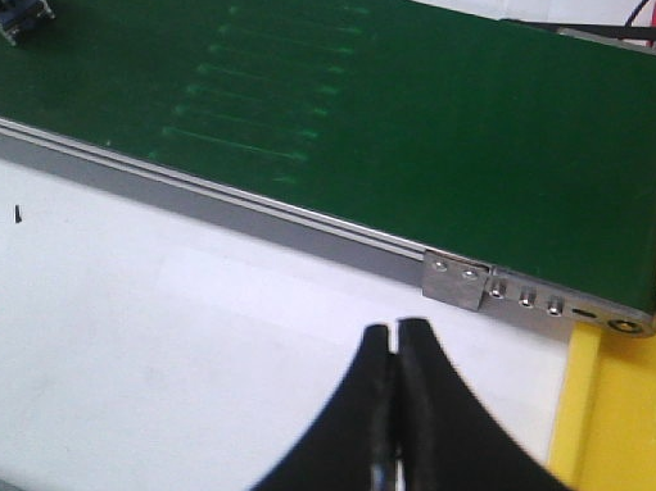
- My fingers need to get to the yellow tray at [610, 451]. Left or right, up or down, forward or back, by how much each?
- Right: 11.0 cm; down: 16.9 cm; forward: 16.8 cm.
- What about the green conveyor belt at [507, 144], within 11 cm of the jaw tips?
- No.
